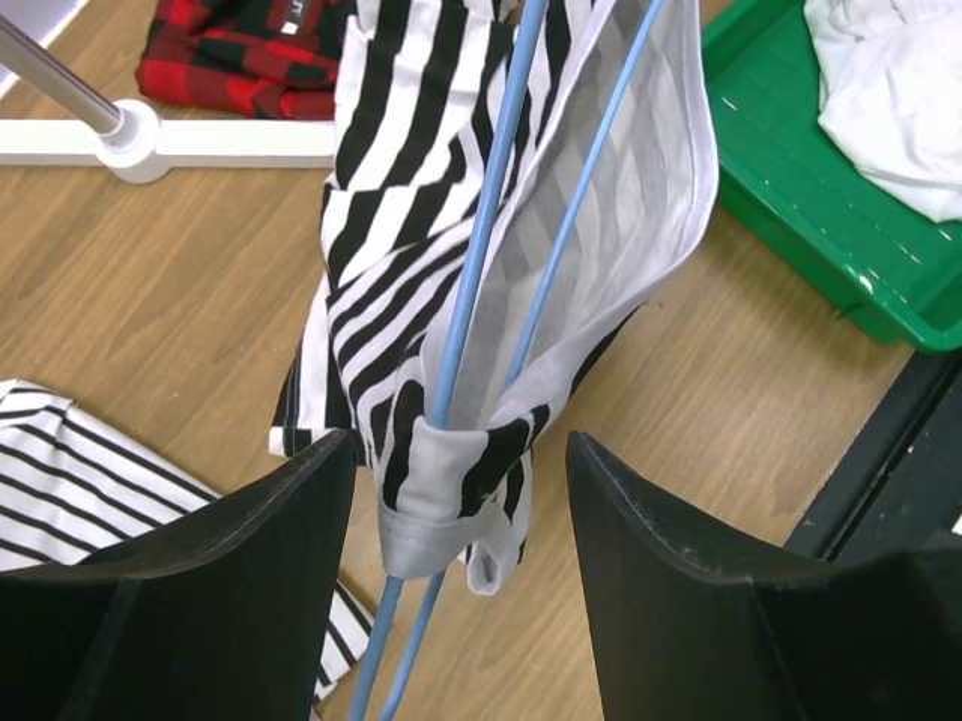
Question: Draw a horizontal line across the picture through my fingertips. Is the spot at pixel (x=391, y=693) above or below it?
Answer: below

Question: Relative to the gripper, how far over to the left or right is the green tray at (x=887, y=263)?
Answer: 28.8 cm to the right

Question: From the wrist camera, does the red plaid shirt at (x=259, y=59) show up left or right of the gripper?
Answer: left

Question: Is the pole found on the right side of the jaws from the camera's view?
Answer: no

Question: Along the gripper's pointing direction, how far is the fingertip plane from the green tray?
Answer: roughly 23.5 cm

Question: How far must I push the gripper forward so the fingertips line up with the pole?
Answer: roughly 31.3 cm

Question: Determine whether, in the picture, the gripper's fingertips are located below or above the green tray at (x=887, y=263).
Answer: below

